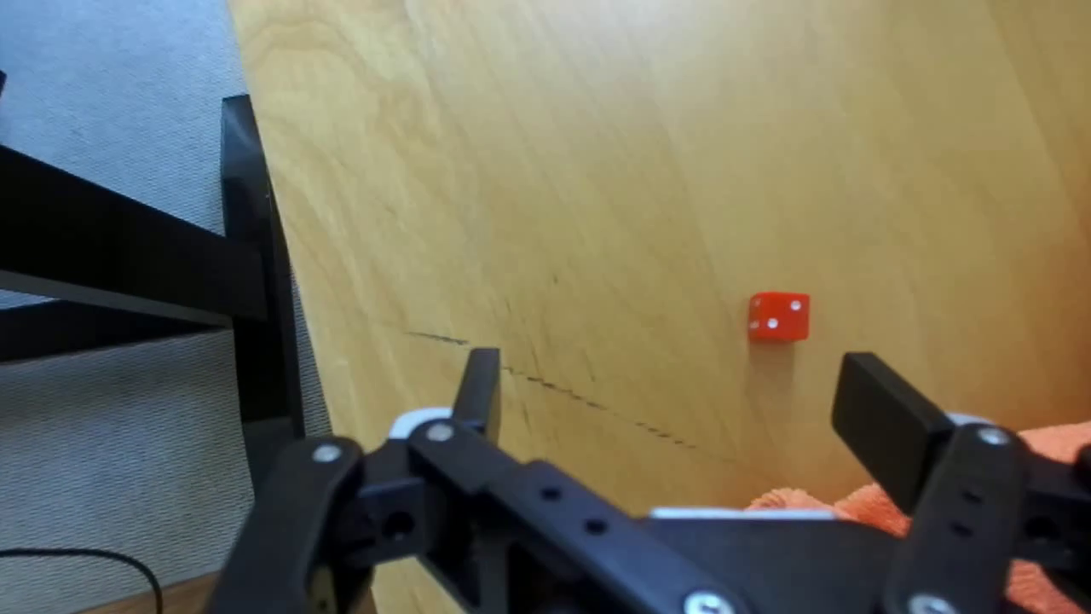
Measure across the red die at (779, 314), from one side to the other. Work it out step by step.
Actual size ≈ 1.5 cm
Opposite edges: (779, 292), (779, 340)
Apparent size = 340 - 292 = 48 px
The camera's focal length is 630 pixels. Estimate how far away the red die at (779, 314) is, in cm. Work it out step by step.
Depth = focal length · actual size / apparent size = 630 · 1.5 / 48 = 19.7 cm
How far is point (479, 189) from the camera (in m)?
0.225
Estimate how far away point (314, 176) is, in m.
0.228
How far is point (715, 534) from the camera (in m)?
0.092
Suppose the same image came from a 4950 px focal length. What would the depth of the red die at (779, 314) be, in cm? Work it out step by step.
Depth = focal length · actual size / apparent size = 4950 · 1.5 / 48 = 154.7 cm
